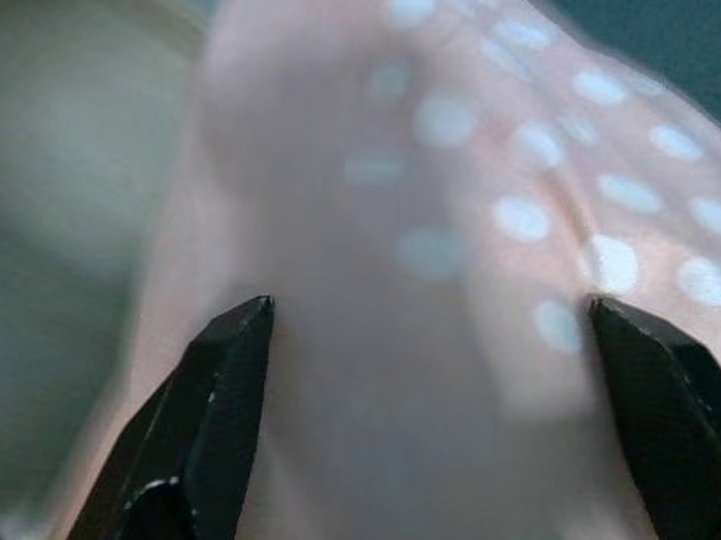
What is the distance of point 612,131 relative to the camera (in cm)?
11.5

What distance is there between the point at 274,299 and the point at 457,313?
0.118 feet

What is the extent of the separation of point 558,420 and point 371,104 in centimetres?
7.7

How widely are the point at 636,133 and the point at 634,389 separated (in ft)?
0.193

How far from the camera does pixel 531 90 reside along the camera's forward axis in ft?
0.374

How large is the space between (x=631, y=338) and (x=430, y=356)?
3.5 centimetres

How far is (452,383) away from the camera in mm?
104

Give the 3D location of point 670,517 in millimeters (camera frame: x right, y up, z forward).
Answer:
(48, -38, 83)

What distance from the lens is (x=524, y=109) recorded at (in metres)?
0.110

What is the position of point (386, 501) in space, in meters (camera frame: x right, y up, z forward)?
(0.004, -0.039, 0.092)

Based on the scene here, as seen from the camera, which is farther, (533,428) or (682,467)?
(533,428)

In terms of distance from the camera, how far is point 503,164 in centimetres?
10.7

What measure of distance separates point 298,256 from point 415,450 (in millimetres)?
45

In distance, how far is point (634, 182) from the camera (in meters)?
0.110

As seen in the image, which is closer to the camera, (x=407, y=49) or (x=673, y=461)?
(x=673, y=461)

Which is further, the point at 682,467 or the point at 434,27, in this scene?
the point at 434,27

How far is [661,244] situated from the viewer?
0.106 metres

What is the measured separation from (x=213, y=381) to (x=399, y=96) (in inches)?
2.87

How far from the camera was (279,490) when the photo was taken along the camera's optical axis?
95mm

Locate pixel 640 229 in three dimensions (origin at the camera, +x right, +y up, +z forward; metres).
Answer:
(0.056, 0.008, 0.105)

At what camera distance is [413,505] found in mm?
93
